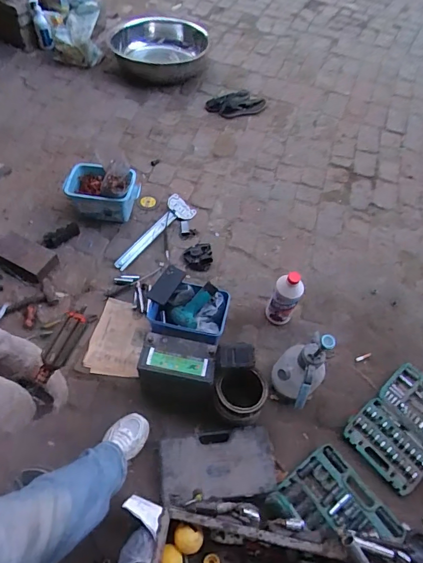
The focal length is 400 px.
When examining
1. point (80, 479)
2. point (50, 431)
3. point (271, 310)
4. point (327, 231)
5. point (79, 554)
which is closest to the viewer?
point (80, 479)

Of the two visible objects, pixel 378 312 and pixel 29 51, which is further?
pixel 29 51

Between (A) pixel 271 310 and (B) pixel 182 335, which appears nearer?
(B) pixel 182 335

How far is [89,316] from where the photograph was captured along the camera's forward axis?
1463 mm

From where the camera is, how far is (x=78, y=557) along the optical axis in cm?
106.8

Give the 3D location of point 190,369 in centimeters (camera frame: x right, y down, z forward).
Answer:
(-6.0, 25.6, 115.8)

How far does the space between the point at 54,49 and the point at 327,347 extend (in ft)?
6.98

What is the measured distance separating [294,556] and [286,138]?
188.7 cm

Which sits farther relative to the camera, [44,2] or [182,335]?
[44,2]

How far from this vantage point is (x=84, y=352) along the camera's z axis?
52.90 inches

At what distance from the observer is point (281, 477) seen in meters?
1.15

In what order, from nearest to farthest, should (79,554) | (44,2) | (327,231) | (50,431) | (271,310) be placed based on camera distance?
(79,554), (50,431), (271,310), (327,231), (44,2)

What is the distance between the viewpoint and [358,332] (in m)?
1.44

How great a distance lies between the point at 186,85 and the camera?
2206mm

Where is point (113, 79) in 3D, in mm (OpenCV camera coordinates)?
(-513, -1062, 2094)

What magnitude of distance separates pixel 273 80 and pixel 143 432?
2.17 meters

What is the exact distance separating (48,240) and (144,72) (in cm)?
113.5

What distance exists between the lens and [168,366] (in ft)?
3.80

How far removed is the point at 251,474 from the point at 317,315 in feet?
1.97

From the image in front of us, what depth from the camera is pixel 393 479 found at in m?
1.15

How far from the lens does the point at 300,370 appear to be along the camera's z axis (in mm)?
1172

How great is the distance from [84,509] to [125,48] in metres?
2.22

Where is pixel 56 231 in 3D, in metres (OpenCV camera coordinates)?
(-0.609, -0.198, 1.571)
